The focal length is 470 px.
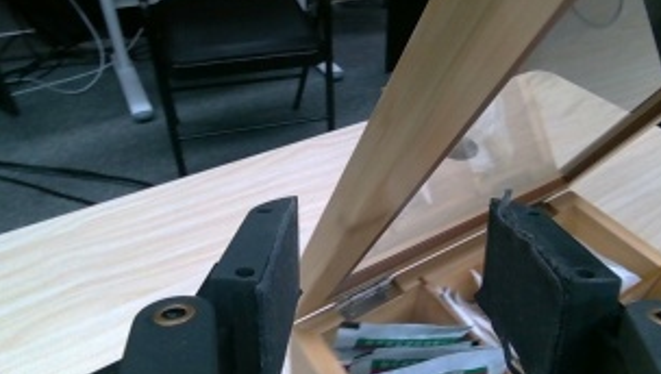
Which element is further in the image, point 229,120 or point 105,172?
point 229,120

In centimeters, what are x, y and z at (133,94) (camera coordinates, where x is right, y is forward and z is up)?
(-68.8, 170.9, 32.2)

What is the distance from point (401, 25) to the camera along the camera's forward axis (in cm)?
175.0

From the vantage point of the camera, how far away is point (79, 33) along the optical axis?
2006 mm

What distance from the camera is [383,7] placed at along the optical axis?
8.574 ft

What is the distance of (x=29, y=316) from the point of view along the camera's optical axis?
32.9 centimetres

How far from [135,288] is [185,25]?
1.052 meters

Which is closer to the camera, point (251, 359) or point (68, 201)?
point (251, 359)

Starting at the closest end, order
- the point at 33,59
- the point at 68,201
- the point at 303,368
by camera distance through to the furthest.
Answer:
the point at 303,368 < the point at 68,201 < the point at 33,59

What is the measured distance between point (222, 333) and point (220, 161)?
4.839ft

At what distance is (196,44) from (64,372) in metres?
1.000

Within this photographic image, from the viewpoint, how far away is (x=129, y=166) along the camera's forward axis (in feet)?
4.842

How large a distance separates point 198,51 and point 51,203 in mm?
618

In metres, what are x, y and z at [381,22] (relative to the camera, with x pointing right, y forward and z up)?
(0.263, 2.443, 0.834)

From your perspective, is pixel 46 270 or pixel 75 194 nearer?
pixel 46 270

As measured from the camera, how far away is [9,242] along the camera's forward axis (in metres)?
0.381

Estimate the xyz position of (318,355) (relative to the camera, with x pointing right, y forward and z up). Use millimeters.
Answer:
(-6, 227, -82)

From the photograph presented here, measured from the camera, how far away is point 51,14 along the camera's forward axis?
1924 millimetres

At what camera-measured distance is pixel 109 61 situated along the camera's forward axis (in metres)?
1.985

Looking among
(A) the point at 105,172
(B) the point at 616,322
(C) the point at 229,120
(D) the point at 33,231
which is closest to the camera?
(B) the point at 616,322

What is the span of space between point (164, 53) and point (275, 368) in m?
1.209

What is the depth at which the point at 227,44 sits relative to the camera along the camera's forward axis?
1177mm

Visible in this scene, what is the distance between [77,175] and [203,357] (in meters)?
1.550
